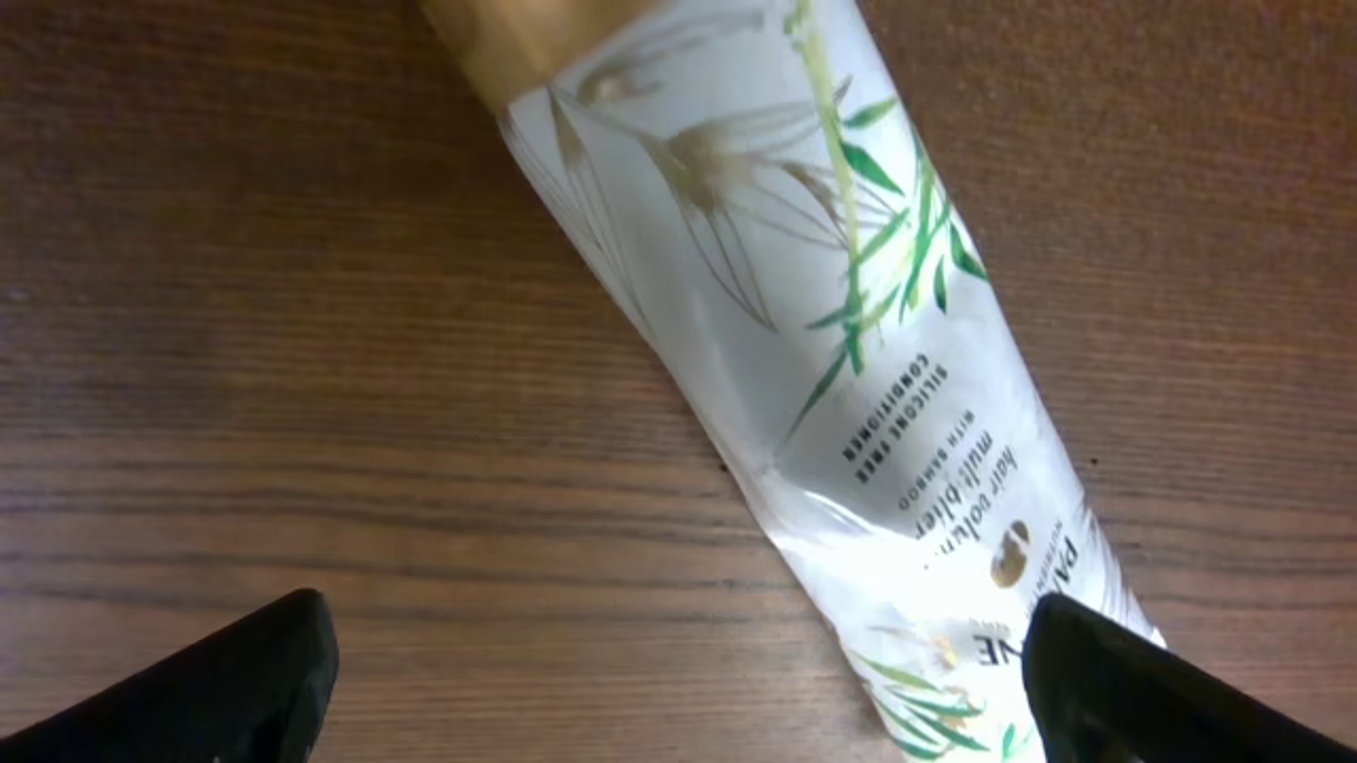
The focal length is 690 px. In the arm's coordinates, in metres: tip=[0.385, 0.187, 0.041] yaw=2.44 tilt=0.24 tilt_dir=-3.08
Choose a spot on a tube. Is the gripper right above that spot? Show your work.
Tube: pixel (713, 138)
Spot straight below the gripper: (631, 489)
Error right in the image ~ 0.007 m
Error up in the image ~ 0.065 m
Image right, in the arm's axes = (cos(yaw), sin(yaw)) = (cos(2.44), sin(2.44)) = (-0.764, 0.645)
Image up, in the arm's axes = (-sin(yaw), cos(yaw)) = (-0.645, -0.764)
Move = error right * image right + error up * image up = 0.007 * (-0.764, 0.645) + 0.065 * (-0.645, -0.764) = (-0.047, -0.045) m
Goal = tip + move = (0.385, 0.187) + (-0.047, -0.045) = (0.338, 0.142) m
Distance to move = sqrt((-0.047)**2 + (-0.045)**2) = 0.065 m
Lined up (within 0.02 m)? 0.065 >= 0.02, so no
